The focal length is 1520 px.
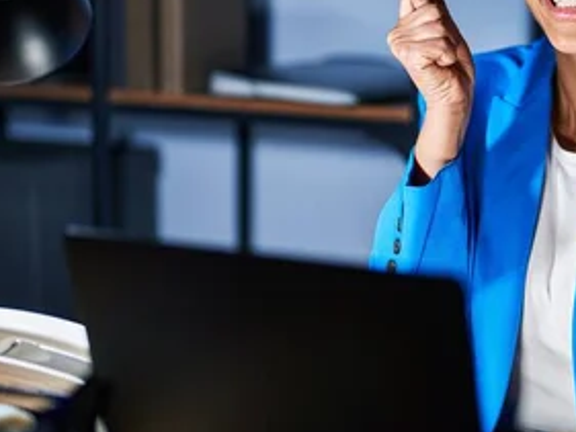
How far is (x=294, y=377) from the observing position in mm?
987

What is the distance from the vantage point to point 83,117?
3056mm

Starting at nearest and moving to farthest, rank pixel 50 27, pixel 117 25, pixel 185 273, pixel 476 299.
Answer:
1. pixel 185 273
2. pixel 50 27
3. pixel 476 299
4. pixel 117 25

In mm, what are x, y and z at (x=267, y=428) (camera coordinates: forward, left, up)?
(1017, 13, -142)

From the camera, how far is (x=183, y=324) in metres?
1.02

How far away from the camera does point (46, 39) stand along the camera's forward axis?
135 centimetres

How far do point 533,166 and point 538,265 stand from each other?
0.35 ft

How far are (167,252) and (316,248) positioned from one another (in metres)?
1.79

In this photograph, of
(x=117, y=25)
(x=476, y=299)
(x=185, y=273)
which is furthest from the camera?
(x=117, y=25)

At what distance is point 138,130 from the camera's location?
2.99 meters

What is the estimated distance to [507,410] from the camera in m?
1.57

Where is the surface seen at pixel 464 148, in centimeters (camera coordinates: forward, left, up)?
(168, -20, 8)

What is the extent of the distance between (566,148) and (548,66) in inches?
4.1

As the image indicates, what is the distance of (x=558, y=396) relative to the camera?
1568 mm

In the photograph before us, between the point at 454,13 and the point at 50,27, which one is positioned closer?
the point at 50,27

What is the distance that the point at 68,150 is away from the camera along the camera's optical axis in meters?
2.89

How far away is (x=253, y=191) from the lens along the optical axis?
2876 mm

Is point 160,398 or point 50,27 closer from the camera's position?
point 160,398

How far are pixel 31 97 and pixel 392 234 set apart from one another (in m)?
1.22

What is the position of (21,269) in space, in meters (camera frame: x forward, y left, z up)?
(2.72, 0.47, -0.09)

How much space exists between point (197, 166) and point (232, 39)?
351mm

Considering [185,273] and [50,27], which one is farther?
[50,27]

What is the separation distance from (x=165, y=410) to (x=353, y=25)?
5.64 feet
